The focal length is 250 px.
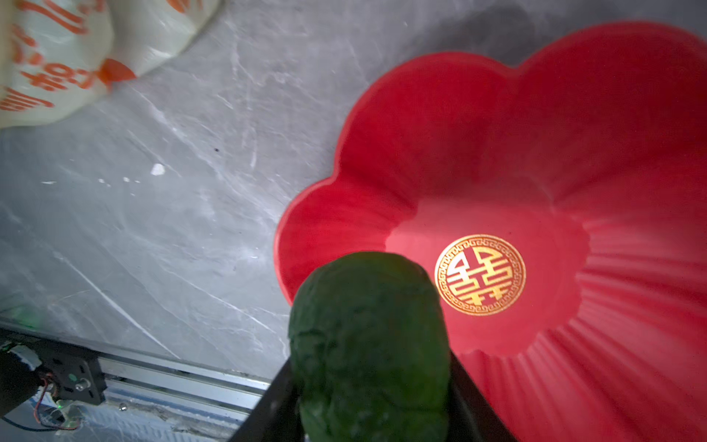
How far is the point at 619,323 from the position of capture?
15.5 centimetres

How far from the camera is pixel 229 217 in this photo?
0.666 feet

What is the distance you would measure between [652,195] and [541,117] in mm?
67

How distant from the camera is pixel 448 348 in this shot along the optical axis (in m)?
0.077

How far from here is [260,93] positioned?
0.170 m

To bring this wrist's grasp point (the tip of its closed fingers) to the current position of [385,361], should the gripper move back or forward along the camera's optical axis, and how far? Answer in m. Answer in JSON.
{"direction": "back", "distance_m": 0.029}

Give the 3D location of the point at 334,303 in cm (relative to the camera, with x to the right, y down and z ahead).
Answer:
(-0.9, 2.4, 7.1)

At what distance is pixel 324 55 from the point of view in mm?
155

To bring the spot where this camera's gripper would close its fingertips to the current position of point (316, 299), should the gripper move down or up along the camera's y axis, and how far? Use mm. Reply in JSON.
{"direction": "up", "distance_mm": 27}

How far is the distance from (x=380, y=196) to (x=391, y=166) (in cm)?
2.0

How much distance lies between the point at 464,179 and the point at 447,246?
0.045 m

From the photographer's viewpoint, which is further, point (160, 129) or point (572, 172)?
point (160, 129)

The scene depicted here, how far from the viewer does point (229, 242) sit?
0.691 feet

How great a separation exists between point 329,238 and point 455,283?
0.314ft

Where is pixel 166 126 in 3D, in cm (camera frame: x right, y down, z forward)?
(-15.3, -6.4, 19.1)

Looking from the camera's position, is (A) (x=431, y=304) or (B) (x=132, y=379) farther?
(B) (x=132, y=379)

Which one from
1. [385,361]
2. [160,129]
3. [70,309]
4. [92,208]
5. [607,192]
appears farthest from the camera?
[70,309]

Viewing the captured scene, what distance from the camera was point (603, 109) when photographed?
0.360ft

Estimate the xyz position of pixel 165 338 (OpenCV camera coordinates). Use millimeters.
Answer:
(-211, 121, 262)

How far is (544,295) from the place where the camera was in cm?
17.0

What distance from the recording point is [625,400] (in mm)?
154

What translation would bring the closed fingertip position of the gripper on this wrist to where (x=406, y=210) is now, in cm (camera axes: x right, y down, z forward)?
(2.8, -5.4, 7.3)

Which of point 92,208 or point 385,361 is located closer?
point 385,361

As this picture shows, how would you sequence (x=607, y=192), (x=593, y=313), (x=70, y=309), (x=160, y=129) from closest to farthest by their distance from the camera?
1. (x=607, y=192)
2. (x=593, y=313)
3. (x=160, y=129)
4. (x=70, y=309)

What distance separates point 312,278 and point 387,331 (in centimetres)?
2.8

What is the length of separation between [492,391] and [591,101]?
18.4 cm

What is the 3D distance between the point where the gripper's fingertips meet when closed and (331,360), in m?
0.032
